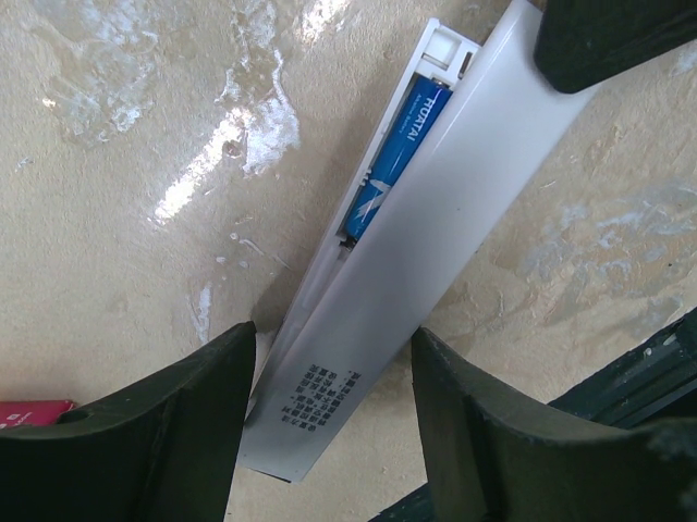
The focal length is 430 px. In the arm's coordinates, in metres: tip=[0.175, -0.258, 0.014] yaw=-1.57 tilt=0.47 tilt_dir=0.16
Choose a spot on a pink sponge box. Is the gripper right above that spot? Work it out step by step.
Pink sponge box: pixel (35, 412)
Going straight down, the gripper lands at: (332, 334)
Error right in the image: about -0.115 m
Error up in the image: about -0.037 m
Image right, in the arm's axes = (cos(yaw), sin(yaw)) = (cos(-1.57), sin(-1.57)) = (0.001, -1.000)
Image up, in the arm's axes = (-sin(yaw), cos(yaw)) = (1.000, 0.001)
Move = error right * image right + error up * image up = -0.115 * (0.001, -1.000) + (-0.037) * (1.000, 0.001) = (-0.037, 0.115) m
New position = tip + move = (0.175, -0.258) + (-0.037, 0.115) = (0.138, -0.143) m
Distance to move = sqrt((-0.037)^2 + 0.115^2) = 0.121 m
Lined up (within 0.02 m)? 0.121 >= 0.02, so no
